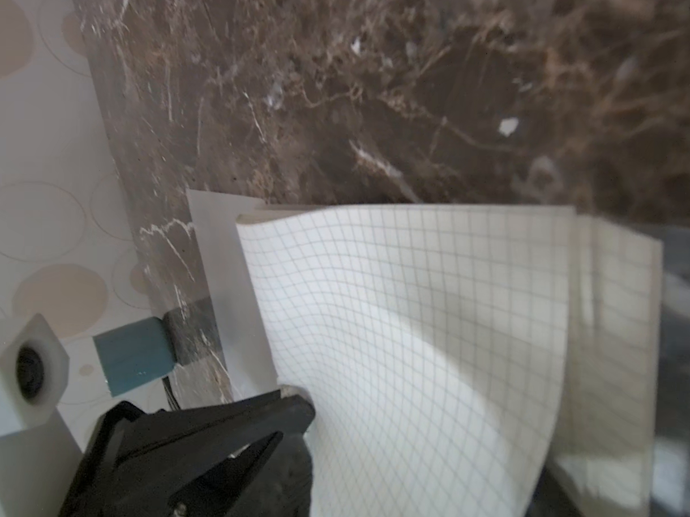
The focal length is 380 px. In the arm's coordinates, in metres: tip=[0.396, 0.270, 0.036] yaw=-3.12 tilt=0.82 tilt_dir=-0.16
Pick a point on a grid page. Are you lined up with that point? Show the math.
Grid page: at (603, 443)
Spot straight below the gripper: (443, 423)
Error right in the picture ≈ 0.037 m
Error up in the picture ≈ 0.018 m, after correcting for the viewing angle (in raw pixels, the point is below the landing spot)
Picture right, in the arm's axes = (cos(yaw), sin(yaw)) = (cos(-3.12), sin(-3.12)) = (-1.000, -0.022)
Picture up, in the arm's axes = (-sin(yaw), cos(yaw)) = (0.022, -1.000)
Move = error right × picture right + error up × picture up = 0.037 × (-1.000, -0.022) + 0.018 × (0.022, -1.000) = (-0.037, -0.019) m
Target = tip + move = (0.396, 0.270) + (-0.037, -0.019) = (0.359, 0.251) m
Distance to move = √((-0.037)² + (-0.019)²) = 0.042 m
Lined up (within 0.02 m)? 0.042 ≥ 0.02, so no
